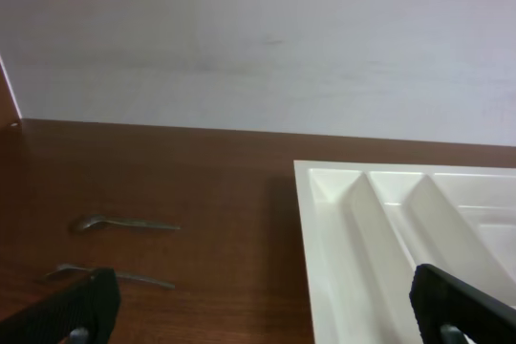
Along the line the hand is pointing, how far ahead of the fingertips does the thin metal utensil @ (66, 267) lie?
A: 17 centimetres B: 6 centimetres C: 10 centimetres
A
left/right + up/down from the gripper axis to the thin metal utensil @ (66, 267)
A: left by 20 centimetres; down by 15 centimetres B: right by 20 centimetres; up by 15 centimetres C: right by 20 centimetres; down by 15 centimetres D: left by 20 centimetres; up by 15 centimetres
A
